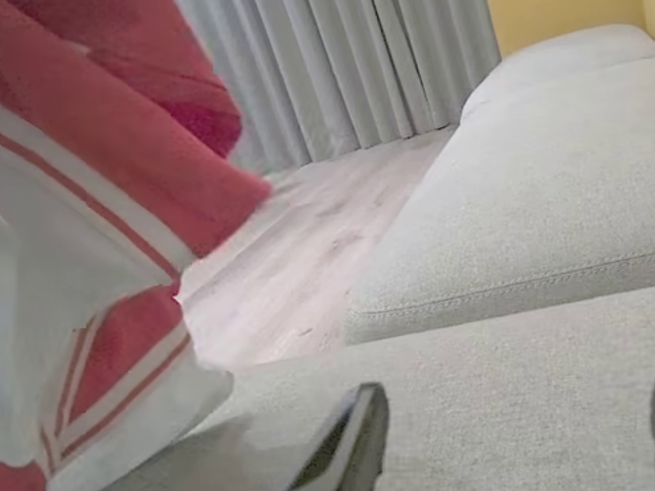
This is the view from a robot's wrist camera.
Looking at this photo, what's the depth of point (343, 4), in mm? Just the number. 3721
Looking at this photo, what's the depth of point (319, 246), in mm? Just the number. 2243
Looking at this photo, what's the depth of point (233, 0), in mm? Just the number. 3895
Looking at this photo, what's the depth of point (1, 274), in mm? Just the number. 237
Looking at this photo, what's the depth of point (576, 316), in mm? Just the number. 372
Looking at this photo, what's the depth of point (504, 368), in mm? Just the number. 333
